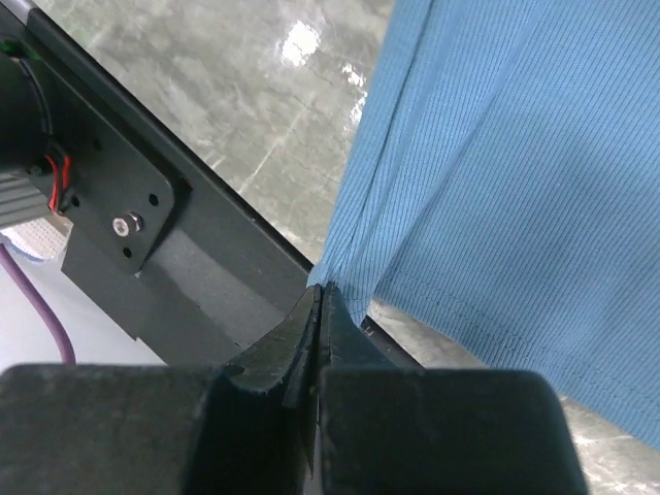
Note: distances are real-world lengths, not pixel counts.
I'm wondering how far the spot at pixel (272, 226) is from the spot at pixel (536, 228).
about 11.2 cm

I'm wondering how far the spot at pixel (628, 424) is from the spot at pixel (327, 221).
about 14.2 cm

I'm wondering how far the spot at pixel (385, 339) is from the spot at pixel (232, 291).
about 8.1 cm

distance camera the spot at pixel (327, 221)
about 17.8 cm

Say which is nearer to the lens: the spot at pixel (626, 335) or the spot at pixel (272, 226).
the spot at pixel (626, 335)

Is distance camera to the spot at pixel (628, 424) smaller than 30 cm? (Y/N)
Y

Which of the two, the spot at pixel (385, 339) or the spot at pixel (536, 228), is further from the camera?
the spot at pixel (385, 339)

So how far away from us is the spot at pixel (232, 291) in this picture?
about 20.8 cm

